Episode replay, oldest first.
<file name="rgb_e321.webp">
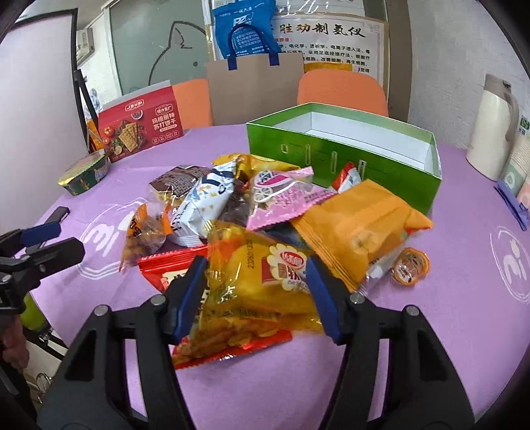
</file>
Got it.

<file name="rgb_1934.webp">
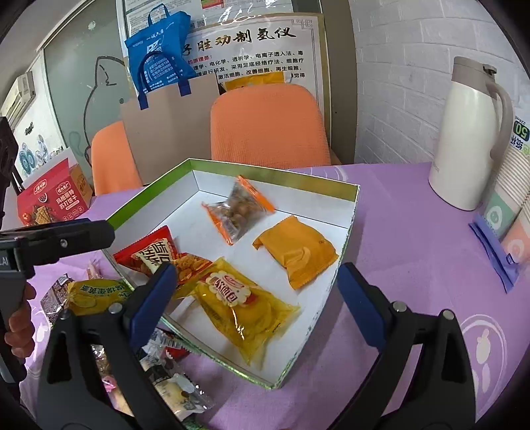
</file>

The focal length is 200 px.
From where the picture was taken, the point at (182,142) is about 712 mm away.
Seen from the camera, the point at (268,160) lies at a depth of 618 mm.
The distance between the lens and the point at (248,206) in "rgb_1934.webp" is 256 mm.
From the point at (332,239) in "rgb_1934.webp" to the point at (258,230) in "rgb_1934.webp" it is 98 mm.
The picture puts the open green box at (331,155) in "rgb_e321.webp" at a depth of 225 mm.
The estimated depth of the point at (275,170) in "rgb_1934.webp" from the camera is 254 mm.
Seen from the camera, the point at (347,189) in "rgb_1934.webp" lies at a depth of 212 mm.
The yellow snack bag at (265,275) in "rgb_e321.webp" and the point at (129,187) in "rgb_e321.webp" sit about 334 mm from each other.
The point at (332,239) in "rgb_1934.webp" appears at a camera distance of 236 mm.
